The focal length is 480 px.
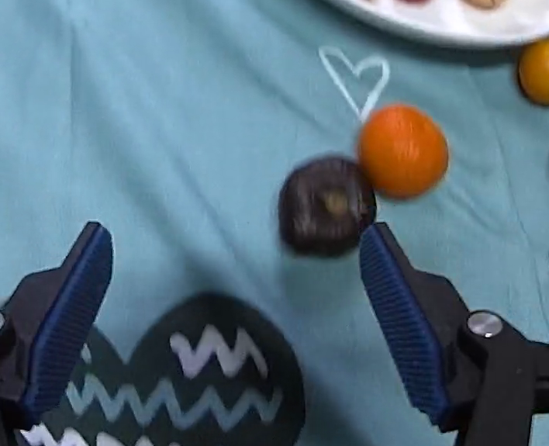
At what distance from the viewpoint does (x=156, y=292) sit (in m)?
0.204

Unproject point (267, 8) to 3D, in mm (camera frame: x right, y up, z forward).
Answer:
(-3, 124, 258)

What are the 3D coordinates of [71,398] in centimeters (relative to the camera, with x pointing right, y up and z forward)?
(-8.4, -8.1, 18.6)

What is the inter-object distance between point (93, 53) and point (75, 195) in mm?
85

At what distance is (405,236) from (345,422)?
91mm

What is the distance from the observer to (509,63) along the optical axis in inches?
10.22

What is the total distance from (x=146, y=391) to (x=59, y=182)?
0.352 ft

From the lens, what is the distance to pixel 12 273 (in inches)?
7.83

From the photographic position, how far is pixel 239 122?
23.4 centimetres

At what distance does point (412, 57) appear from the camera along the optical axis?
0.837 feet

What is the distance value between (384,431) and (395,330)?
0.118 meters

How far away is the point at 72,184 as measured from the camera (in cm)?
21.5

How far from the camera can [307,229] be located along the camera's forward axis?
0.201m

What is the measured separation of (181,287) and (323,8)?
181mm

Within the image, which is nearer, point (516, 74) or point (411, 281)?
point (411, 281)

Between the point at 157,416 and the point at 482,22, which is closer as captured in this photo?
the point at 157,416

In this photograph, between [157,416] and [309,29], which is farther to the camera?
[309,29]

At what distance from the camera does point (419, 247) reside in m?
0.223

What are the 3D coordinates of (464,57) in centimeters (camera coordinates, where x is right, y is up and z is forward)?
(11.6, 9.3, 25.7)

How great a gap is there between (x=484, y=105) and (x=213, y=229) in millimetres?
165

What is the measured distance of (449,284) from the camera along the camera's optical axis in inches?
3.83

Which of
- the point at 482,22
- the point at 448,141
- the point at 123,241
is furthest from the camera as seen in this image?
the point at 482,22

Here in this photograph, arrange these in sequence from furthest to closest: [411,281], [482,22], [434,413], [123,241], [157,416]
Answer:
[482,22] > [123,241] > [157,416] > [411,281] > [434,413]
